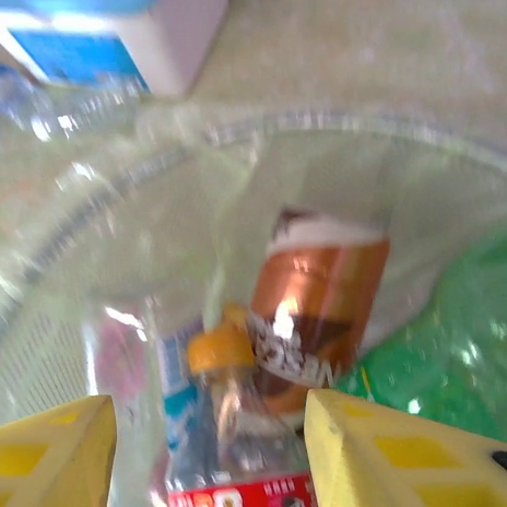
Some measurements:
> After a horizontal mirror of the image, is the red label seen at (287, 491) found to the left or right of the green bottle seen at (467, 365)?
right
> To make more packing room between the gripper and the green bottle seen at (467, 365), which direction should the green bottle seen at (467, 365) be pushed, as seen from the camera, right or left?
right
